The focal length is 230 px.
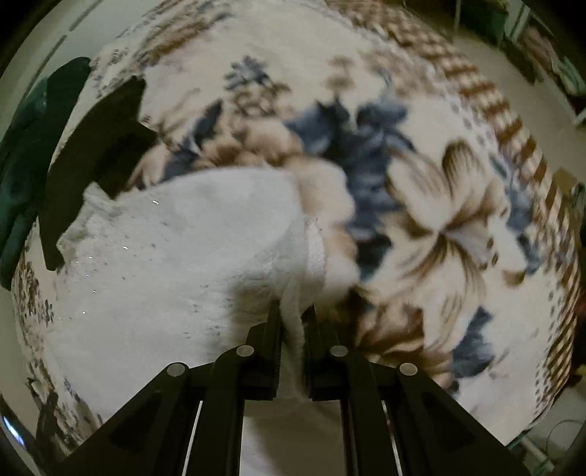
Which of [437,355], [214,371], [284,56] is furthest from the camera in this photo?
[284,56]

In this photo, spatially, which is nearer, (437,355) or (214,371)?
(214,371)

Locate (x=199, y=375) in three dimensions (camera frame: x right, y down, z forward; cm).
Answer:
(-3.2, 4.5, 6.5)

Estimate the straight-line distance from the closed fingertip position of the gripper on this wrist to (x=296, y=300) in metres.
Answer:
0.02

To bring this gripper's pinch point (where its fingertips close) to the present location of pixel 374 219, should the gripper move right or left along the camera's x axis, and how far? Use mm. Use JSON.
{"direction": "right", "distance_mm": 53}

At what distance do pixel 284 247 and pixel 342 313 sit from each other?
59 mm

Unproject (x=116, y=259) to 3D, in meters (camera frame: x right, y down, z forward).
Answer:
(-0.190, 0.013, 0.189)

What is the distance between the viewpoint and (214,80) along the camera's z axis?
0.591ft

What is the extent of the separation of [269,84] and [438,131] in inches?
6.03

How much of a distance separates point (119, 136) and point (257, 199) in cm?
20.4

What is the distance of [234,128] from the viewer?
0.17m

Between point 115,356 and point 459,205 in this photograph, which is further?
point 115,356

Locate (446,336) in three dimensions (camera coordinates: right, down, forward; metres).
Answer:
(0.105, 0.060, 0.115)

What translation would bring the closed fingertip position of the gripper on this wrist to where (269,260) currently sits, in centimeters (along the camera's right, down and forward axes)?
(-1.5, -2.8, 2.2)

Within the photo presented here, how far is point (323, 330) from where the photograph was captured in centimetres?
9.0

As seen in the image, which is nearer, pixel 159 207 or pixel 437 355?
pixel 437 355

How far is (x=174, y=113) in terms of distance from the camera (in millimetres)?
188

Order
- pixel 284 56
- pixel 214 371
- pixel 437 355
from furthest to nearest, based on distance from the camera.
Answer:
pixel 284 56 → pixel 437 355 → pixel 214 371

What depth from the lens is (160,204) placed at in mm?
168

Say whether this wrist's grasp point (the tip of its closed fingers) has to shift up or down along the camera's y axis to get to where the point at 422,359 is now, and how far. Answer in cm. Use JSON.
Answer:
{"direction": "down", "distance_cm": 4.2}

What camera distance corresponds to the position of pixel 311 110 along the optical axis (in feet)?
0.51

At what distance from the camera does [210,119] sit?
177 mm

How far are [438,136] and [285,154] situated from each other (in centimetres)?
12.2

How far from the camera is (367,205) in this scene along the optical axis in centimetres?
14.0

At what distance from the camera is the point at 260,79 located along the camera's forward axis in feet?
0.55

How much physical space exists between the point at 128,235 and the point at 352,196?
21.1cm

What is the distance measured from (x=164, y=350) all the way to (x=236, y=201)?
5.79 inches
